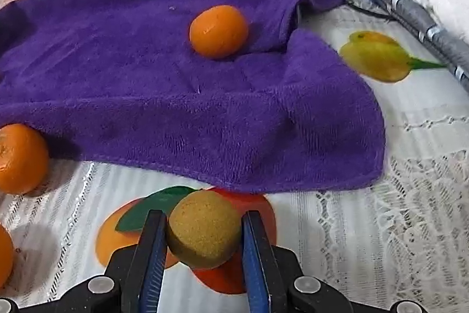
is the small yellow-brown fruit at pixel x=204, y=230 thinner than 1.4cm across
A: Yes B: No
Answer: B: No
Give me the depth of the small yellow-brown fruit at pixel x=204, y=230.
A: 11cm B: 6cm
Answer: A: 11cm
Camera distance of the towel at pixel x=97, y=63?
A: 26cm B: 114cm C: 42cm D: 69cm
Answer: A: 26cm
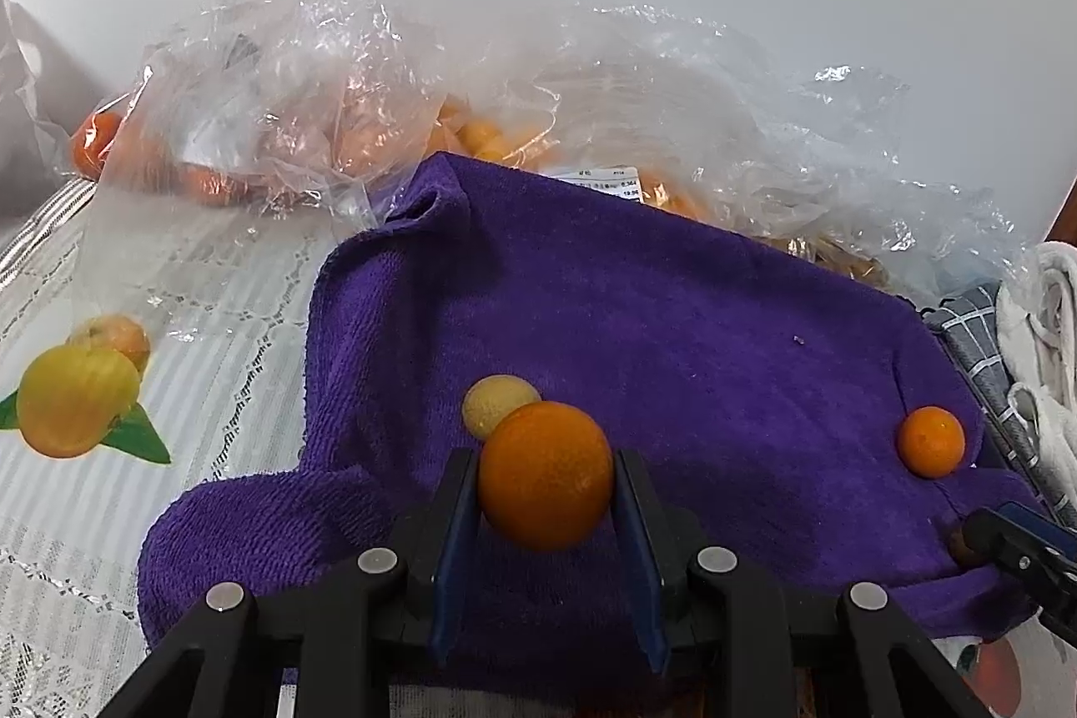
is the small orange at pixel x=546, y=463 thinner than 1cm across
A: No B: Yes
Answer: A: No
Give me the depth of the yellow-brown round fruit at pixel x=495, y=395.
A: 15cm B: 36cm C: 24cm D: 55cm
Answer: A: 15cm
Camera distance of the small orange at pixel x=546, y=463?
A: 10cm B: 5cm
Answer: A: 10cm
